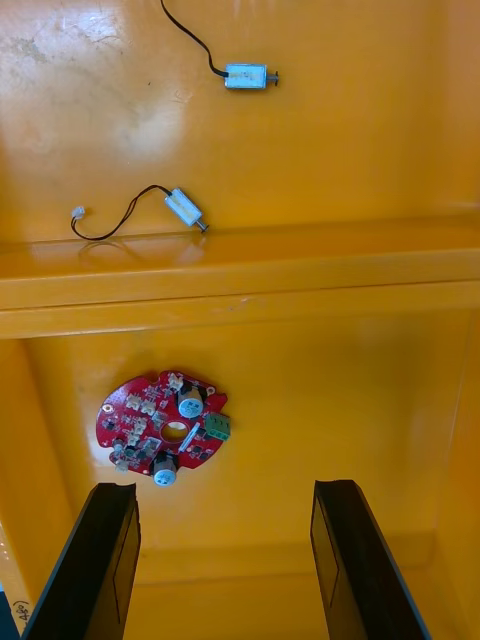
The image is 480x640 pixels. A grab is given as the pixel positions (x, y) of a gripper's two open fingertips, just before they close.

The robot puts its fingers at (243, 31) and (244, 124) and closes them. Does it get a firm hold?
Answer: Yes

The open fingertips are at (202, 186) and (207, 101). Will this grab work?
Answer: No

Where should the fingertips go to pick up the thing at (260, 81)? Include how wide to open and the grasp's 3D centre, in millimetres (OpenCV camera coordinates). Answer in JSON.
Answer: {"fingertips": [[245, 112], [247, 43]], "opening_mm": 33, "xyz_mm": [8, -123, 207]}

